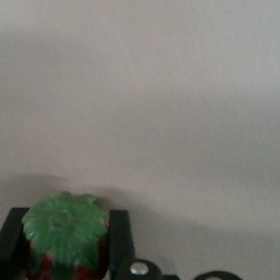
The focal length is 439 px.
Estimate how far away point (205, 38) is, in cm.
15.8
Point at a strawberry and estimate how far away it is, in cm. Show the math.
Position in the image: (63, 256)
Edges: (28, 246), (107, 246)
Span in pixels = 107 − 28 = 79 px
Actual span ≈ 2.4 cm
Distance from the camera = focal length × actual span ÷ span in pixels = 439 × 2.4 ÷ 79 = 13.3 cm
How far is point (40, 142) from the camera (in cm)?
16.4
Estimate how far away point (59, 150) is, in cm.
16.4
